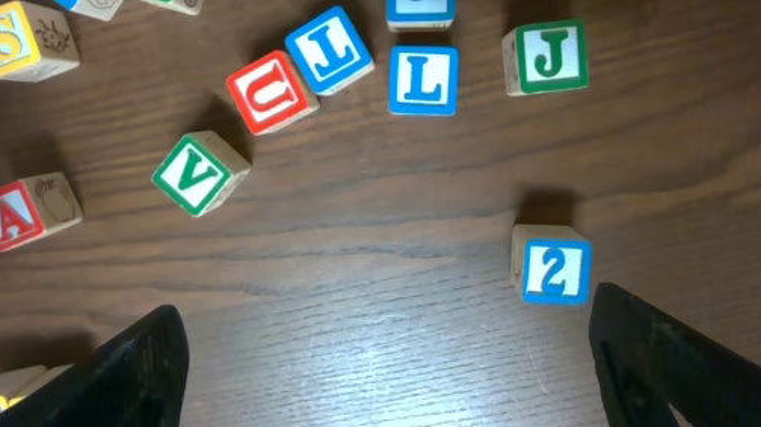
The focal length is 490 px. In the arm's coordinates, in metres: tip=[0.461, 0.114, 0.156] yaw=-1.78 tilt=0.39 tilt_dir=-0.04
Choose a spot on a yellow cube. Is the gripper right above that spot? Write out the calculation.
Yellow cube: at (21, 36)
Where the gripper would land: (397, 213)
Gap right in the image: about -0.178 m
Gap up in the image: about 0.087 m
Image right, in the arm's axes = (cos(yaw), sin(yaw)) = (cos(-1.78), sin(-1.78)) = (-0.208, -0.978)
Image up, in the arm's axes = (-sin(yaw), cos(yaw)) = (0.978, -0.208)
Move = gap right * image right + gap up * image up = -0.178 * (-0.208, -0.978) + 0.087 * (0.978, -0.208) = (0.122, 0.156) m
Goal = tip + move = (0.461, 0.114) + (0.122, 0.156) = (0.583, 0.270) m
Distance to move = sqrt(0.122^2 + 0.156^2) = 0.198 m
Lined up (within 0.02 m)? 0.198 >= 0.02, so no
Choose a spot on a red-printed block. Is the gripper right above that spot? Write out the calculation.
Red-printed block: at (277, 101)
Where the gripper would land: (397, 213)
Gap right in the image: about -0.055 m
Gap up in the image: about 0.056 m
Image right, in the arm's axes = (cos(yaw), sin(yaw)) = (cos(-1.78), sin(-1.78)) = (-0.208, -0.978)
Image up, in the arm's axes = (-sin(yaw), cos(yaw)) = (0.978, -0.208)
Move = gap right * image right + gap up * image up = -0.055 * (-0.208, -0.978) + 0.056 * (0.978, -0.208) = (0.066, 0.042) m
Goal = tip + move = (0.461, 0.114) + (0.066, 0.042) = (0.527, 0.156) m
Distance to move = sqrt(0.066^2 + 0.042^2) = 0.078 m
Lined up (within 0.02 m)? 0.078 >= 0.02, so no
